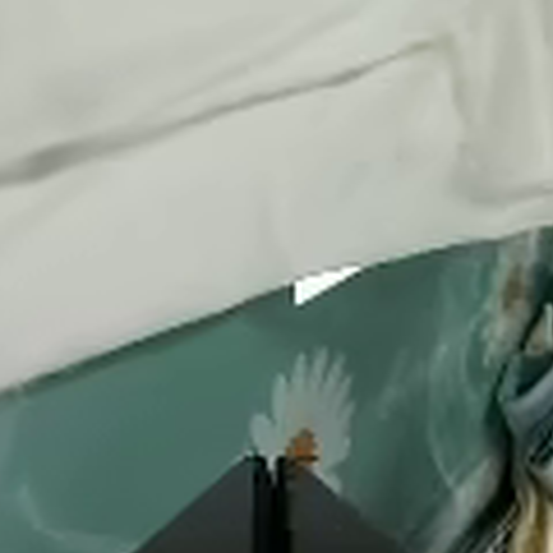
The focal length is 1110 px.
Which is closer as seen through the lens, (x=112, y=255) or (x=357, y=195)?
(x=112, y=255)

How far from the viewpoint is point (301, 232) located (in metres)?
0.46

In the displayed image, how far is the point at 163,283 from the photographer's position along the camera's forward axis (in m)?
0.38

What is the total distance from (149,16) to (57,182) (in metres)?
0.06

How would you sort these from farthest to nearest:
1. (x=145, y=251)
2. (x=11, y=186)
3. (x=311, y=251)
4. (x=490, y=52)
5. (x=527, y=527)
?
(x=527, y=527)
(x=490, y=52)
(x=311, y=251)
(x=145, y=251)
(x=11, y=186)

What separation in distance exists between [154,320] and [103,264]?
0.126 ft

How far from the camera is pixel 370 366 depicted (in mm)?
566

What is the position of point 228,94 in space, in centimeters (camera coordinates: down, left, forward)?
(-6.4, 1.7, 39.2)

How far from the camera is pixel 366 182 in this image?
500mm

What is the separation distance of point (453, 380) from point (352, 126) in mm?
263

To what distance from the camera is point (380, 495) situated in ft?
2.02

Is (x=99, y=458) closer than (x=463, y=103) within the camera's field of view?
Yes

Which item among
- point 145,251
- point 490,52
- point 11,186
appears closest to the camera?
point 11,186

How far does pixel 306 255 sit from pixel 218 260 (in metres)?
0.07

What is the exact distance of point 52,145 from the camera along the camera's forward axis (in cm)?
31.9

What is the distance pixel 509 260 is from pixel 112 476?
1.440 ft

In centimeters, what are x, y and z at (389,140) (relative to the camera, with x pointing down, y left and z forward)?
(-6.2, -5.2, 51.2)

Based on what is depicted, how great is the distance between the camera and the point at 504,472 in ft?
2.77

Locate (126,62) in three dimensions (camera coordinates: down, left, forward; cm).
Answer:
(-6.5, 4.6, 34.2)

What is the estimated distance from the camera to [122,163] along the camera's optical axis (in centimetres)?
34.9

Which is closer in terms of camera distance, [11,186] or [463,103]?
[11,186]

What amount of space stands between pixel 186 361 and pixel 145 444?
0.04 metres

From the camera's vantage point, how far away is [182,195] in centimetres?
38.0
